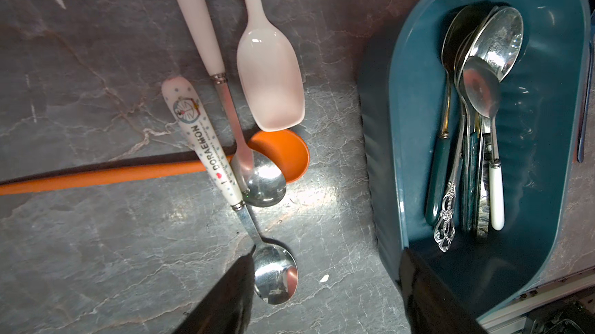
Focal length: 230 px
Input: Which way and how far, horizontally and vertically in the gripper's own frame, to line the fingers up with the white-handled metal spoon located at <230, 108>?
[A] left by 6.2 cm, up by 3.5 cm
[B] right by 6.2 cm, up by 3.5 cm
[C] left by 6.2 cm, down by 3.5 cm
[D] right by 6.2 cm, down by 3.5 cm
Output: A
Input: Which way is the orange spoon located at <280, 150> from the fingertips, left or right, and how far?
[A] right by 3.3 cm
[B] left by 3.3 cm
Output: B
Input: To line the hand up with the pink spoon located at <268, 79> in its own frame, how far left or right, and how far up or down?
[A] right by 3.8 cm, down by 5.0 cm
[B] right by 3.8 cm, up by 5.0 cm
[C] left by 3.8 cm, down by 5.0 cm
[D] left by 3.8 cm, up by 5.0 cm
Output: D
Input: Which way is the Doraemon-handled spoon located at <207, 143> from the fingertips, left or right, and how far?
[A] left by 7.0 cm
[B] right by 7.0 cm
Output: A
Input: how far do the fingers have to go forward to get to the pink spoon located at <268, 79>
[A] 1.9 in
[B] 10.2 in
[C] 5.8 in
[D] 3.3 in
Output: D
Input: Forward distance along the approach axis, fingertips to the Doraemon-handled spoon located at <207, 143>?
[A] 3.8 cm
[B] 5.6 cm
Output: B
